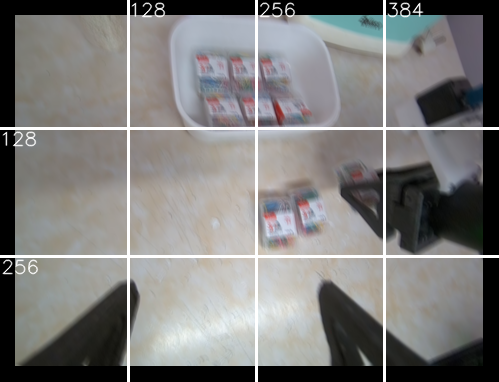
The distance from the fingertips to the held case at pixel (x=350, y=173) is 25.7 cm.
